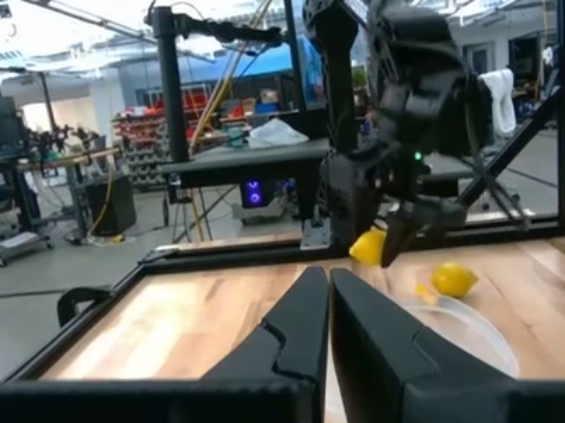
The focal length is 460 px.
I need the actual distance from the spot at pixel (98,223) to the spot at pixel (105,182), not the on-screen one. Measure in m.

A straight line from the spot at pixel (98,223) to the spot at pixel (105,182) would be 0.37 meters long.

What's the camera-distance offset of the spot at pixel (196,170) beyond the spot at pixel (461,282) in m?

Behind the spot at pixel (461,282), at a greater camera distance, sits the spot at pixel (196,170), by 0.65 meters.

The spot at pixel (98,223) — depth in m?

The spot at pixel (98,223) has a depth from the camera of 4.07 meters.

